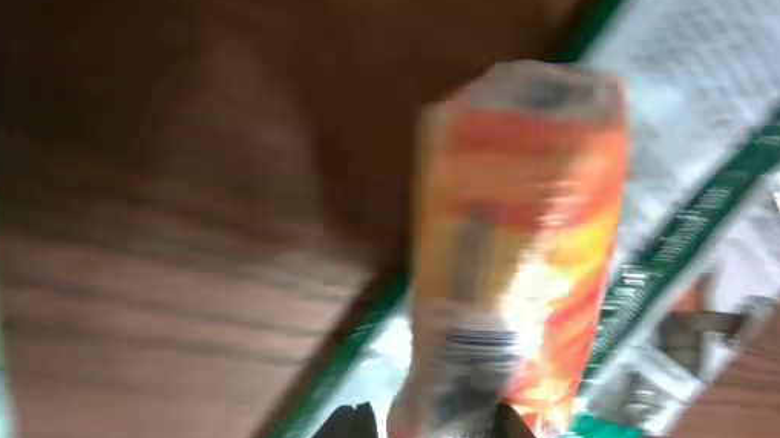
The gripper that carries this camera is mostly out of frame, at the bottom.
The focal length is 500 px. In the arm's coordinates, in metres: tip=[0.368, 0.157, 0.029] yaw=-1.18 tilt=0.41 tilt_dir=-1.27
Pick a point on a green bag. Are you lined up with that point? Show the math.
Green bag: pixel (728, 117)
Spot straight below the gripper: (415, 434)
Gap right in the picture ≈ 0.100 m
Gap up in the picture ≈ 0.048 m
Picture right, in the arm's axes = (cos(yaw), sin(yaw)) = (cos(-1.18), sin(-1.18)) = (0.381, -0.925)
Picture up, in the arm's axes = (-sin(yaw), cos(yaw)) = (0.925, 0.381)
Move = gap right * picture right + gap up * picture up = 0.100 * (0.381, -0.925) + 0.048 * (0.925, 0.381) = (0.083, -0.074) m
New position = tip + move = (0.368, 0.157) + (0.083, -0.074) = (0.451, 0.083) m
Length of the move = sqrt(0.083^2 + (-0.074)^2) = 0.111 m
Lined up (within 0.02 m)? 0.111 >= 0.02, so no
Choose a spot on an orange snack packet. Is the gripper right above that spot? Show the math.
Orange snack packet: pixel (514, 241)
Spot straight below the gripper: (415, 434)
Gap right in the picture ≈ 0.015 m
Gap up in the picture ≈ 0.040 m
Picture right, in the arm's axes = (cos(yaw), sin(yaw)) = (cos(-1.18), sin(-1.18)) = (0.381, -0.925)
Picture up, in the arm's axes = (-sin(yaw), cos(yaw)) = (0.925, 0.381)
Move = gap right * picture right + gap up * picture up = 0.015 * (0.381, -0.925) + 0.040 * (0.925, 0.381) = (0.043, 0.001) m
New position = tip + move = (0.368, 0.157) + (0.043, 0.001) = (0.411, 0.158) m
Length of the move = sqrt(0.043^2 + 0.001^2) = 0.043 m
Lined up (within 0.02 m)? 0.043 >= 0.02, so no
